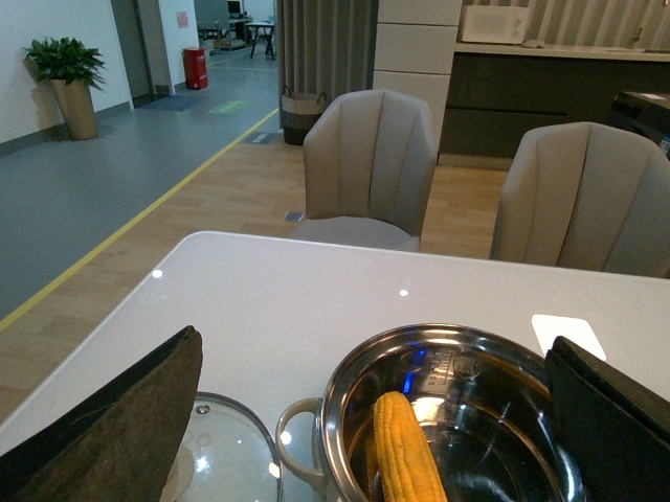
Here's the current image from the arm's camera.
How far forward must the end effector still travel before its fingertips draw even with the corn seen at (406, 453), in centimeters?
12.6 centimeters from the fingertips.
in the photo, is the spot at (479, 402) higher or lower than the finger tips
The spot at (479, 402) is lower in the photo.
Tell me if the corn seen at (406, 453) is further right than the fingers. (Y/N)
Y
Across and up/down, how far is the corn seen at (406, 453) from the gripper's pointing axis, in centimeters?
The gripper should go 4.8 centimeters right and 22.4 centimeters down.
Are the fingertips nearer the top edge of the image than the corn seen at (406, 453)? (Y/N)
Y.
